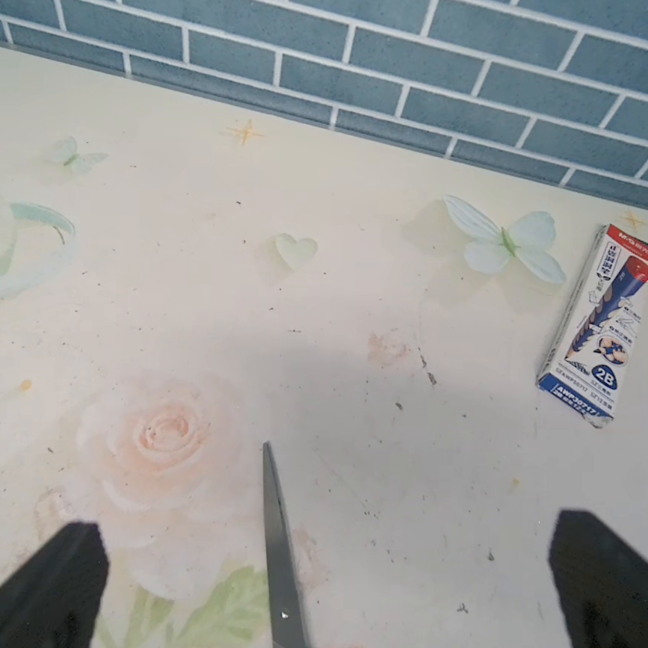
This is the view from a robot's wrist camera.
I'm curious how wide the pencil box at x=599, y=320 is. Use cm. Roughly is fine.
5 centimetres
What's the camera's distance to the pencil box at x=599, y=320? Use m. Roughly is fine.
0.39 metres
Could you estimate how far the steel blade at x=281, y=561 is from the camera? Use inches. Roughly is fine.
11 inches
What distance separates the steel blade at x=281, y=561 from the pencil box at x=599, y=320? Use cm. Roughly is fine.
29 centimetres
